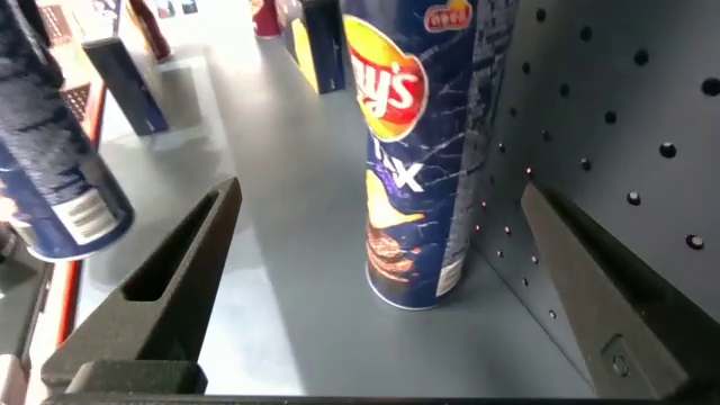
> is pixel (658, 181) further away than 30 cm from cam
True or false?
False.
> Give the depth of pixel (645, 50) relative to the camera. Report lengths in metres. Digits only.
0.125
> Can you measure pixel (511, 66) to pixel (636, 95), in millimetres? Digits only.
65
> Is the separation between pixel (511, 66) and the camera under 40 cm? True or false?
True.
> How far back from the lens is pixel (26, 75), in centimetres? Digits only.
19.7
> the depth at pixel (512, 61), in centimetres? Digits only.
18.3
